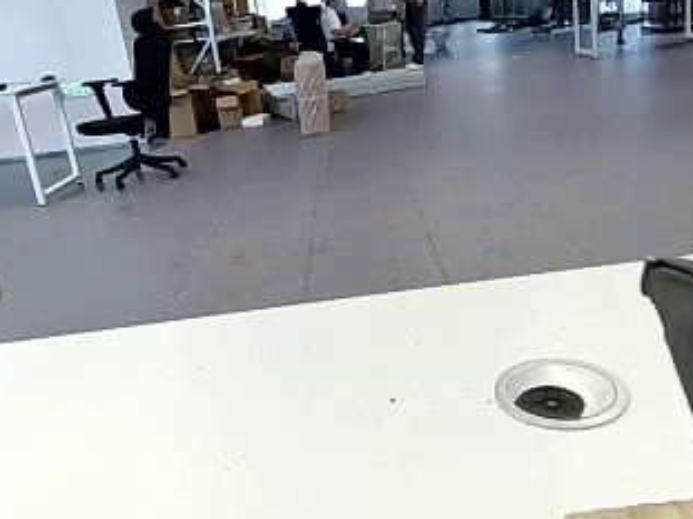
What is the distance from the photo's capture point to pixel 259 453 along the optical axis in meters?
0.33

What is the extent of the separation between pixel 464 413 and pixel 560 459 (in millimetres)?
58

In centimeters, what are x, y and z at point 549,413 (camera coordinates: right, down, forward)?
(10.0, 7.6, 32.8)

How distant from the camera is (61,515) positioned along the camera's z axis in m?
0.31

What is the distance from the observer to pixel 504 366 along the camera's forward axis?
377 mm

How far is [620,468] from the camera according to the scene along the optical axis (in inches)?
11.07

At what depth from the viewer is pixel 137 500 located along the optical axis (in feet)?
1.04

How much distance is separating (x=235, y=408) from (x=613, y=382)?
0.672ft

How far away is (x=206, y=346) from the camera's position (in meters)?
0.46

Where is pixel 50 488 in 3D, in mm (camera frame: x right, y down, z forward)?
(-145, 113, 335)

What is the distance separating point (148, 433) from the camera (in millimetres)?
369

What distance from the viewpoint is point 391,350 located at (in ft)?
1.36

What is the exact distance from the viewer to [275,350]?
0.44 m

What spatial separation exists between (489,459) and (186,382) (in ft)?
0.66

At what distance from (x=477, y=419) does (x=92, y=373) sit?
261 millimetres

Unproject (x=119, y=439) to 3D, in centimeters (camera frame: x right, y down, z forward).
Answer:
(-12.2, 9.7, 36.6)
